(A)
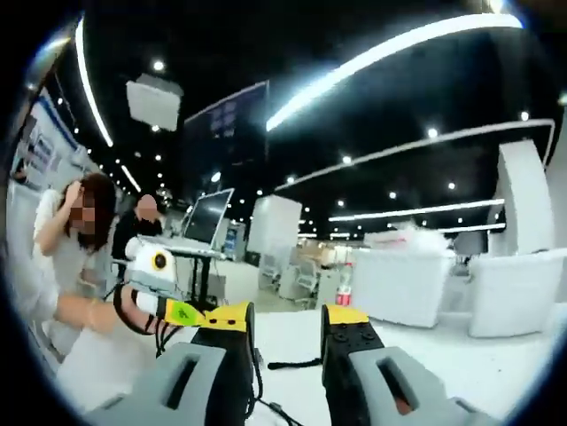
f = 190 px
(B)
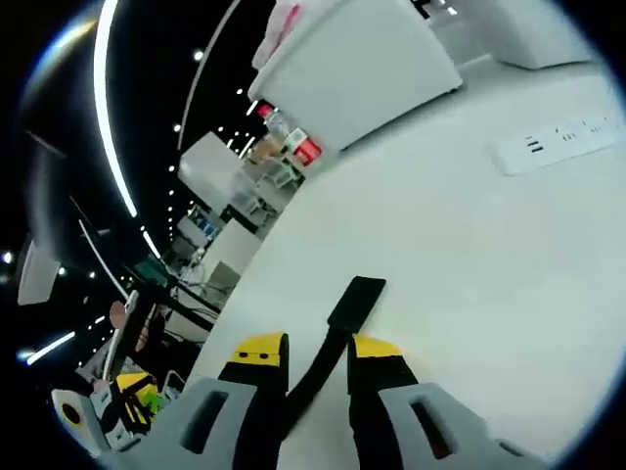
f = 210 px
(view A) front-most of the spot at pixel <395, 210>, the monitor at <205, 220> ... The monitor at <205, 220>.
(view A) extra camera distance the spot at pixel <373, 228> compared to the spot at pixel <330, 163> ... 1.6 meters.
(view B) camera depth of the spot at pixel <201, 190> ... 3.8 meters.
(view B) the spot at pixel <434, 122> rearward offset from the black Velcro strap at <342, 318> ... 0.1 meters.
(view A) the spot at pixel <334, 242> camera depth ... 5.4 meters.
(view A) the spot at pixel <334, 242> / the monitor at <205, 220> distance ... 5.1 meters.
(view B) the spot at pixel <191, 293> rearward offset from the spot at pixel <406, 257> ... 1.0 meters.
